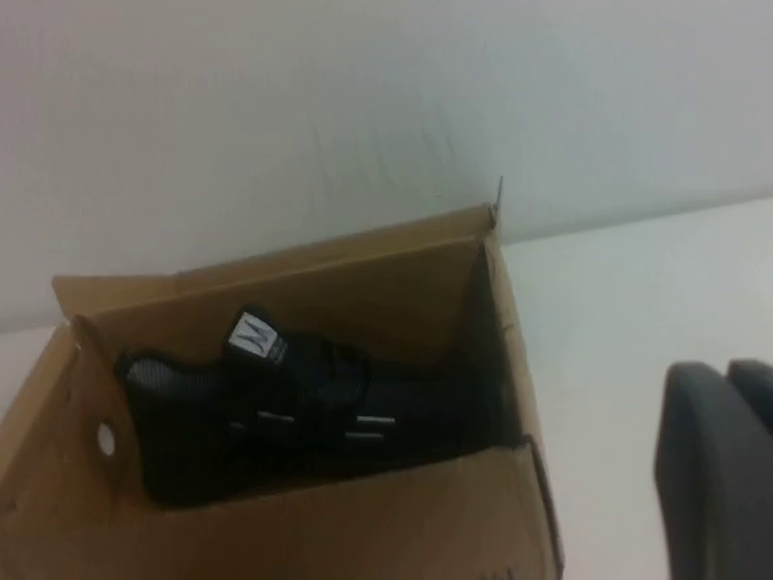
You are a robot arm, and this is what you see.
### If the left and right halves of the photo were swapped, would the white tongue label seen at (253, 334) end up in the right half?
yes

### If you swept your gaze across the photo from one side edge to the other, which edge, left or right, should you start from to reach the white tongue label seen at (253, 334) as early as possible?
left

